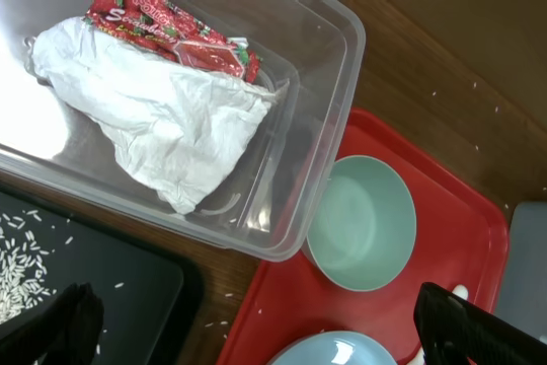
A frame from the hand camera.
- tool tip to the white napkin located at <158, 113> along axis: 17.8 cm
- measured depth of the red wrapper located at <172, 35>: 26.3 cm
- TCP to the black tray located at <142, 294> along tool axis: 12.6 cm
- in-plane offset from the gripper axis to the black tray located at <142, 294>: left: 9.3 cm, down: 12.4 cm
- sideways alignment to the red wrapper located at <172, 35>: left: 6.9 cm
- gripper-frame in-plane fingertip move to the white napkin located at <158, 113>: left: 7.6 cm, up: 1.0 cm
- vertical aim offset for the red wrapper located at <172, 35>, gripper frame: up: 6.3 cm
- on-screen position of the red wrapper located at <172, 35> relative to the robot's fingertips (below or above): above
